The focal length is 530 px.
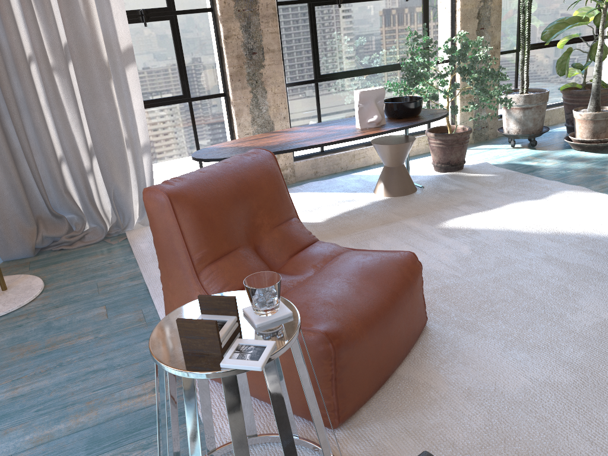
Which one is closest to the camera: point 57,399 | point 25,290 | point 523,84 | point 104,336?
point 57,399

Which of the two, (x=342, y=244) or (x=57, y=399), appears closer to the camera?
(x=57, y=399)

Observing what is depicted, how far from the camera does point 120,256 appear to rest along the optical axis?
3.36 m

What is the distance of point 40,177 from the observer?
11.4 feet

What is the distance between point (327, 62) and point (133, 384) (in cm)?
323

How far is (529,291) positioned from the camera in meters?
2.44

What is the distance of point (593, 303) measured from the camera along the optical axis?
2.28 m

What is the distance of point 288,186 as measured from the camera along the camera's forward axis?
4.48 m

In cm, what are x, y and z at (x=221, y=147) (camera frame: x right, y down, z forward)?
(-56, -55, 359)

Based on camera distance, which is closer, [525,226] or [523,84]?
[525,226]

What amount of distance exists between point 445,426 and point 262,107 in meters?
3.11

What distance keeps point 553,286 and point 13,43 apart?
11.0 ft

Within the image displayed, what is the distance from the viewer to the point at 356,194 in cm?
405

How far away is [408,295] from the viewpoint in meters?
2.02

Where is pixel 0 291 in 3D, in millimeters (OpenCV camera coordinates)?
(-1729, 363, 2997)

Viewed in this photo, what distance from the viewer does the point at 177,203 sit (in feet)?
6.29

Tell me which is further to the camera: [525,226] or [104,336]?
[525,226]

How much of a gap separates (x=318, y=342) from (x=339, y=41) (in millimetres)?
3405

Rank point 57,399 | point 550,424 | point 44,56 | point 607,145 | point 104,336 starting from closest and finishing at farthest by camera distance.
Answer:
point 550,424
point 57,399
point 104,336
point 44,56
point 607,145

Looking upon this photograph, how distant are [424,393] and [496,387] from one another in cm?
25

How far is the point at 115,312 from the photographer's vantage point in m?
2.67

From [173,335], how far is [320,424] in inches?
16.4

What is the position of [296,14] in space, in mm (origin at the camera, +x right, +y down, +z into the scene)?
(-60, -1713, 4225)
